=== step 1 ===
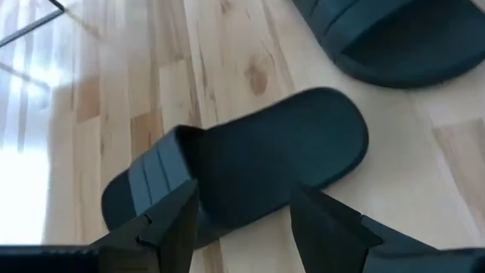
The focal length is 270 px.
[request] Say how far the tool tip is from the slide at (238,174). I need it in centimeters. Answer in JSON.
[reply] {"answer_cm": 9.9}
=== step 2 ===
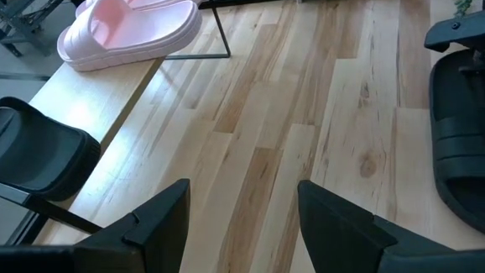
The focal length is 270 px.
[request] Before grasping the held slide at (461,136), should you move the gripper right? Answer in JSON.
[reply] {"answer": true}
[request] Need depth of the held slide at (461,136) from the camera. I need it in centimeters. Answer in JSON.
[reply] {"answer_cm": 27.5}
